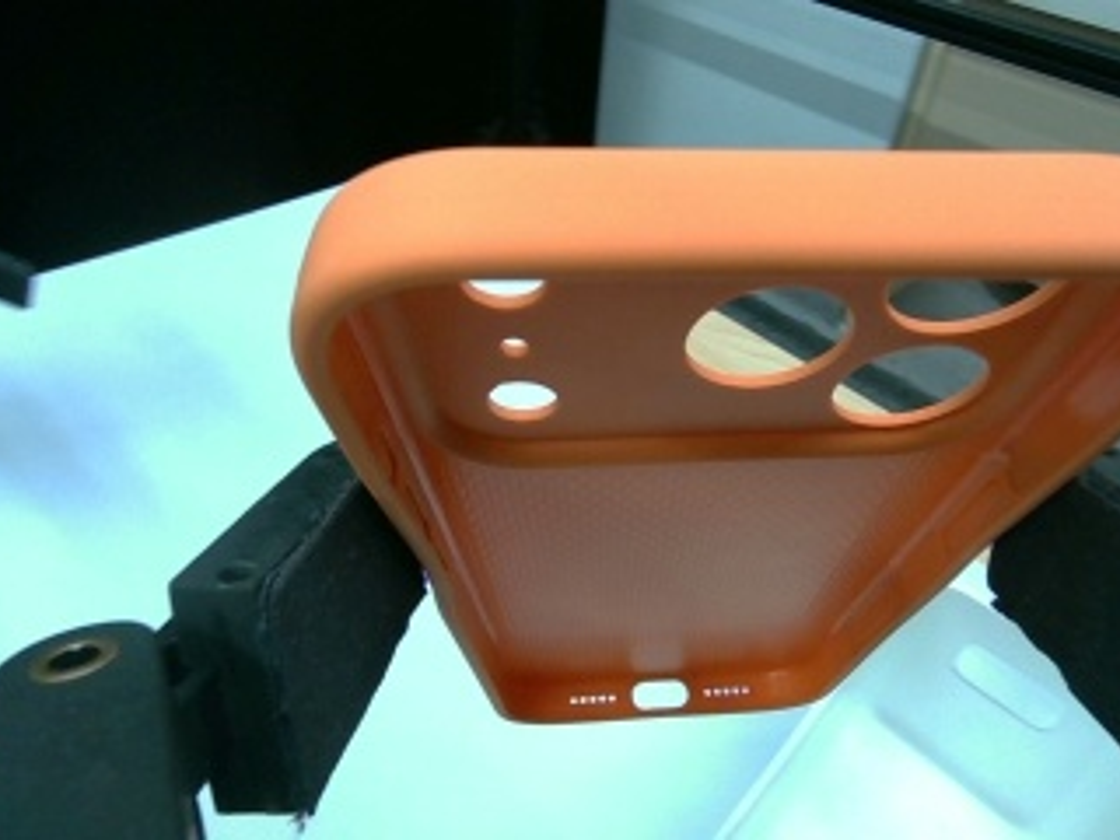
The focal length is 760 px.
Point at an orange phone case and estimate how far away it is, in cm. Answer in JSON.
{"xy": [684, 523], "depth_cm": 9.1}
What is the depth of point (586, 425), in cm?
7.5
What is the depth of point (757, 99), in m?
1.523
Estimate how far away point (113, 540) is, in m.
0.377
